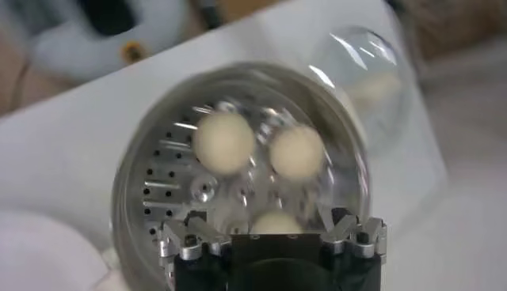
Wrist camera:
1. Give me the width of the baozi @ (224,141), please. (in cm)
about 7.2 cm
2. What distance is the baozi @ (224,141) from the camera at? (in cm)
about 29.2 cm
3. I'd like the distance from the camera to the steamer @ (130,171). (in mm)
about 280 mm
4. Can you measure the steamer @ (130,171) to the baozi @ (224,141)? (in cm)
about 10.6 cm
